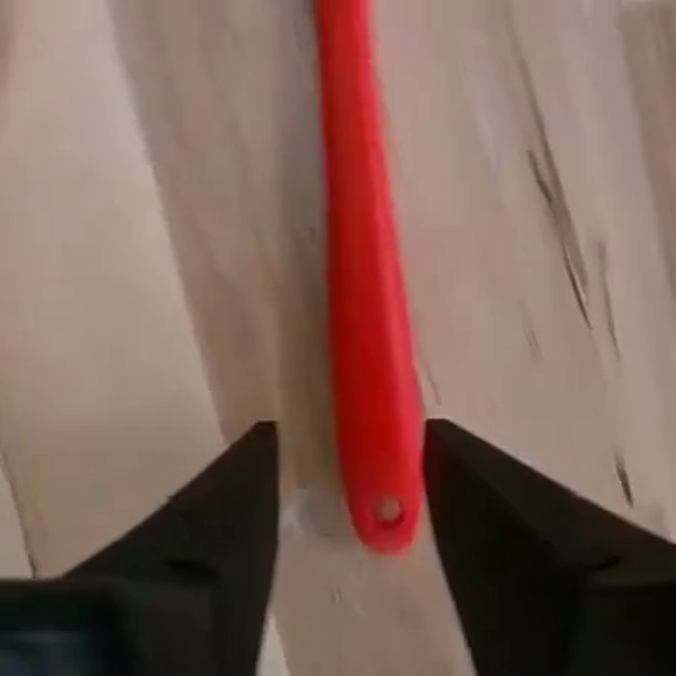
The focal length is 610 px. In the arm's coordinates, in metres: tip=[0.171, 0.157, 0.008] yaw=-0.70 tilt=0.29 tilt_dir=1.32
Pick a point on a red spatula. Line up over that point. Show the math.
Red spatula: pixel (361, 282)
Spot straight below the gripper: (364, 422)
Offset right in the picture ~ -0.001 m
Offset up in the picture ~ 0.029 m
Picture right, in the arm's axes = (cos(yaw), sin(yaw)) = (cos(-0.70), sin(-0.70)) = (0.765, -0.644)
Picture up, in the arm's axes = (-sin(yaw), cos(yaw)) = (0.644, 0.765)
Move = offset right * picture right + offset up * picture up = -0.001 * (0.765, -0.644) + 0.029 * (0.644, 0.765) = (0.018, 0.023) m
Target = tip + move = (0.171, 0.157) + (0.018, 0.023) = (0.189, 0.180) m
Distance to move = sqrt(0.018**2 + 0.023**2) = 0.029 m
Already lined up (within 0.02 m)? 0.029 >= 0.02, so no
